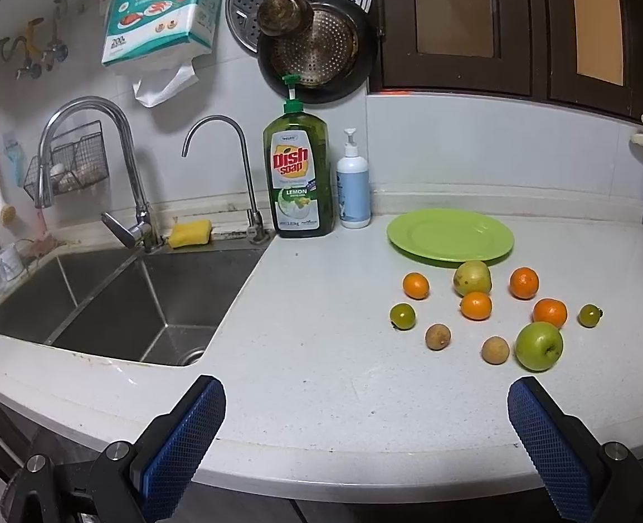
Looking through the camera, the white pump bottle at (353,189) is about 0.61m away.
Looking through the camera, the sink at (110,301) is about 0.61m away.
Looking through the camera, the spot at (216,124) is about 0.69m away.
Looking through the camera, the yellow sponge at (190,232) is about 0.71m away.
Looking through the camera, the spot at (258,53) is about 0.58m away.
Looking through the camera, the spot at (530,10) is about 0.50m away.
